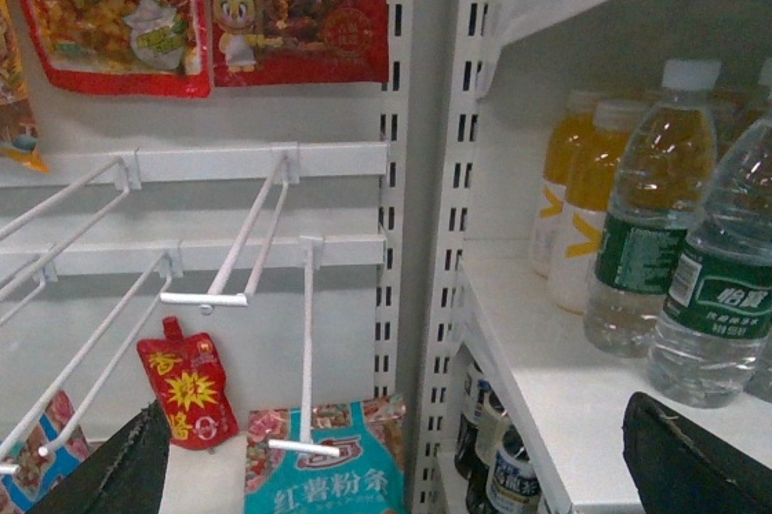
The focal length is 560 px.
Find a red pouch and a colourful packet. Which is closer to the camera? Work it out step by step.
Red pouch: pixel (185, 371), depth ≈ 66.8 cm
Colourful packet: pixel (117, 26), depth ≈ 45.0 cm
Compare the depths: 45.0 < 66.8
Closer: colourful packet
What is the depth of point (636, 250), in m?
0.41
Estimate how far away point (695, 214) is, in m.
0.36
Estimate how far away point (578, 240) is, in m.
0.48
